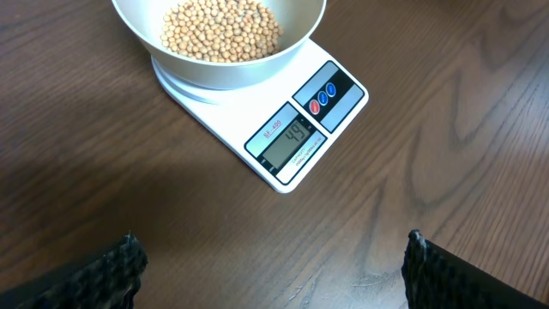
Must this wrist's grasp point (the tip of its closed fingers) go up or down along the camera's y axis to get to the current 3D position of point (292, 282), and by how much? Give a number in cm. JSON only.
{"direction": "down", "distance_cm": 7.9}

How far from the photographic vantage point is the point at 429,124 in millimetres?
321

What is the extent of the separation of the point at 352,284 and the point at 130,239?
21.6 cm

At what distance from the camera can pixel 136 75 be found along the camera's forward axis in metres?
0.292

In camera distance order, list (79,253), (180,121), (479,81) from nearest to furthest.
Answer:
(79,253) < (180,121) < (479,81)

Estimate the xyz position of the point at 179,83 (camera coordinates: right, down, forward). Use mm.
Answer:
(-87, -63, 248)

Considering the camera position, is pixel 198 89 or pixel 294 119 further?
pixel 294 119

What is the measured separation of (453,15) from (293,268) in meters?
0.404

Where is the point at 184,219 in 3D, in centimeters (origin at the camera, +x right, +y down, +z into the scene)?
(-8.3, 5.8, 25.0)

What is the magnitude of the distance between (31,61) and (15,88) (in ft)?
0.109

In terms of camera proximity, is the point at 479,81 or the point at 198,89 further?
the point at 479,81

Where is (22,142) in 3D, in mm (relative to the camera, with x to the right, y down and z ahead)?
(-234, -11, 254)

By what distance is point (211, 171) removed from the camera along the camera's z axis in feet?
0.880

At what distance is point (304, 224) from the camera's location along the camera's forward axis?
0.263 meters

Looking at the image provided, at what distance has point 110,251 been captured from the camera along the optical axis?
0.080m

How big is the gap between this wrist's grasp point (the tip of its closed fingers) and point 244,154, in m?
0.168

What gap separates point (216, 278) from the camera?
237 mm

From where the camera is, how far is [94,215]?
0.241 meters

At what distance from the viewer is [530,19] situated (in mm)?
410

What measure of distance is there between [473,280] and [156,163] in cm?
25.5

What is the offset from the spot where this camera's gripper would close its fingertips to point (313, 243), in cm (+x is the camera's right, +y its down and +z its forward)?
(3.5, 4.9, 16.3)

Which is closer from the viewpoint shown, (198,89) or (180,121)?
(198,89)

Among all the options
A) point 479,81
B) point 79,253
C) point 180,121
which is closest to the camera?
point 79,253

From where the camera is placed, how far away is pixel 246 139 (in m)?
0.261

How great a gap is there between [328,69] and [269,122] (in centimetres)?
9.2

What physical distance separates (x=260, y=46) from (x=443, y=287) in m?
0.250

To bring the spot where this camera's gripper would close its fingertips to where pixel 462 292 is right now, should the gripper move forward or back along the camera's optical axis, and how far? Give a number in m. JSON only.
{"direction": "back", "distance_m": 0.025}
